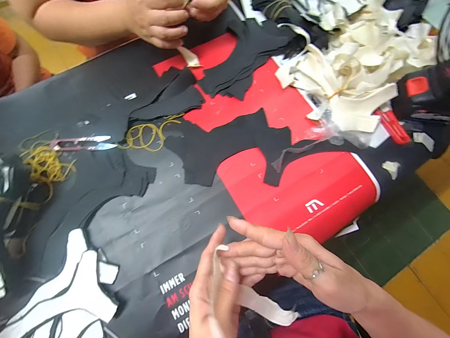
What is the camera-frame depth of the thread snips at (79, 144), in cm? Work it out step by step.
Edge pixels: (51, 148), (117, 144)
Actual size across the line of sight ≈ 11.2 cm
Size in pixels = √((117 - 51)² + (148 - 144)²) = 66 px
Focal length ≈ 200 px
Depth = focal length · actual size / size in pixels = 200 · 11.2 / 66 = 33.9 cm
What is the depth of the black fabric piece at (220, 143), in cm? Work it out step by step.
Edge pixels: (165, 145), (291, 145)
Actual size across the line of sight ≈ 22.2 cm
Size in pixels = 291 - 165 = 126 px
Depth = focal length · actual size / size in pixels = 200 · 22.2 / 126 = 35.2 cm
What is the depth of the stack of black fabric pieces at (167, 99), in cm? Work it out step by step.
Edge pixels: (129, 120), (199, 92)
Actual size across the line of sight ≈ 14.0 cm
Size in pixels = √((199 - 129)² + (120 - 92)²) = 75 px
Depth = focal length · actual size / size in pixels = 200 · 14.0 / 75 = 37.3 cm
